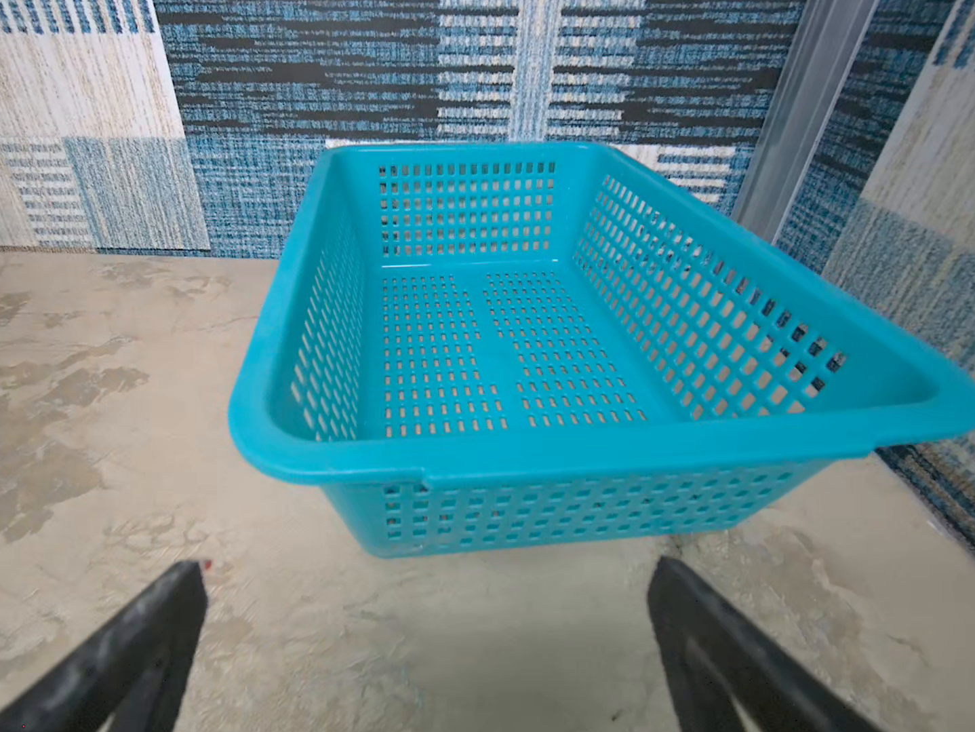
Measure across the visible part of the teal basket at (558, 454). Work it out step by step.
True span ≈ 26.1 cm
Edges: (248, 353), (923, 342)
Span in the image = √((923 - 248)² + (353 - 342)²) = 675 px
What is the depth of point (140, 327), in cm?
37.5
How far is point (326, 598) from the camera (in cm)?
20.6
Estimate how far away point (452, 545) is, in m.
0.21
